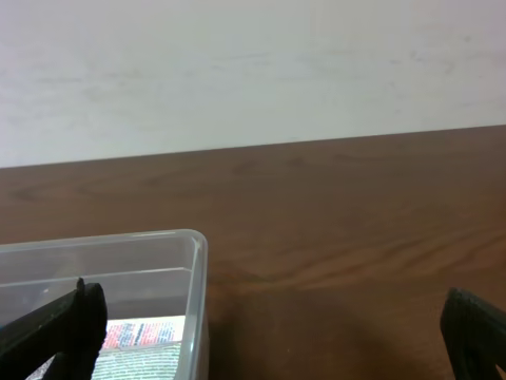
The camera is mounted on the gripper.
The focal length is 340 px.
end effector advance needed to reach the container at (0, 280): 6 inches
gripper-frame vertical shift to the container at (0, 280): Down: 4 inches
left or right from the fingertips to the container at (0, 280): Left
